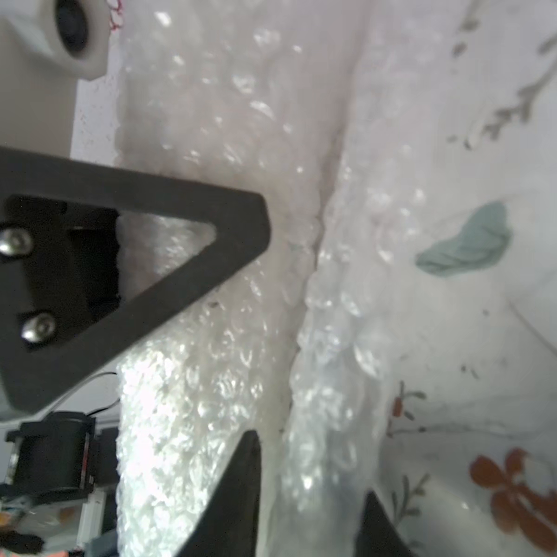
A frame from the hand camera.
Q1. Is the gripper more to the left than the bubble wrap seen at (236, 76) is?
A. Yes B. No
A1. B.

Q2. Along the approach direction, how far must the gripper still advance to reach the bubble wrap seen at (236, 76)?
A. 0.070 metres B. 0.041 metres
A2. B.

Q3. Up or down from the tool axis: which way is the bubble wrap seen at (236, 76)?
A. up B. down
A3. A.

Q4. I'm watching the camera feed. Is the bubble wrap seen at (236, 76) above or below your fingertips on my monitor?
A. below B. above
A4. B.

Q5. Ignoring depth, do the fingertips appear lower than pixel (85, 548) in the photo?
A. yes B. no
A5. B.

